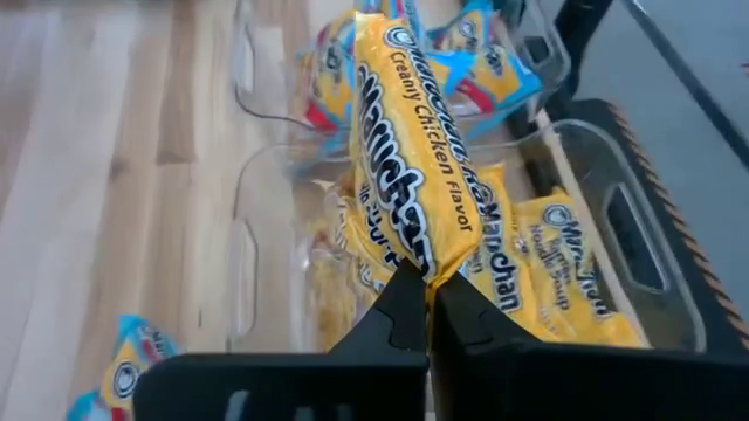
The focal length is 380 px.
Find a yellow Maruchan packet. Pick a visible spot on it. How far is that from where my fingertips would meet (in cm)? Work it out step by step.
Where the fingertips would meet: pixel (417, 279), depth: about 10.9 cm
Yellow Maruchan packet: pixel (406, 147), depth: about 11.2 cm
Forward = object depth - fingertip depth = 11.2 - 10.9 = 0.3 cm
Right of the fingertips: about -0.3 cm
Down from the fingertips: about -3.8 cm
Straight-line distance = sqrt(forward^2 + right^2 + down^2) = sqrt(0.3^2 + (-0.3)^2 + (-3.8)^2) = 3.8 cm
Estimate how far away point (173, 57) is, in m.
0.434
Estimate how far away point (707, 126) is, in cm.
143.1
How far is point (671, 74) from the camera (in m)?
1.566
